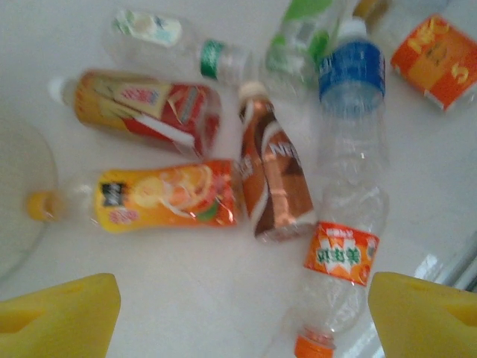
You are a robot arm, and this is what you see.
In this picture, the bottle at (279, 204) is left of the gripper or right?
right

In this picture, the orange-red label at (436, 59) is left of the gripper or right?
right

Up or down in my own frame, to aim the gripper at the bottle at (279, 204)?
down

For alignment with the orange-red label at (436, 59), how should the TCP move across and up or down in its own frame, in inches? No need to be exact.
right by 7, then up by 2

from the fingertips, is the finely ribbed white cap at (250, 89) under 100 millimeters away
No.

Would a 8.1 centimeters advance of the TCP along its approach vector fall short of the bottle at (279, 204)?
Yes.

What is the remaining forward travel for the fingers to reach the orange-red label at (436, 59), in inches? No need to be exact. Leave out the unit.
9

